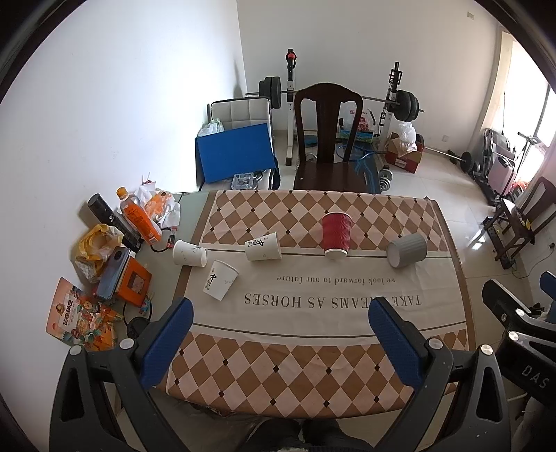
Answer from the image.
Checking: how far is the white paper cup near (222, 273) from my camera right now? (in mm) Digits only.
505
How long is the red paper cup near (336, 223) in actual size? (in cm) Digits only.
12.6
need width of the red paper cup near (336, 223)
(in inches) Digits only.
2.9
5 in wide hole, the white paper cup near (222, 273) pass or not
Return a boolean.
True
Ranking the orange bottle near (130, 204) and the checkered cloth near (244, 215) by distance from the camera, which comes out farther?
checkered cloth
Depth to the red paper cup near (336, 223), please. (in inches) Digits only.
22.0
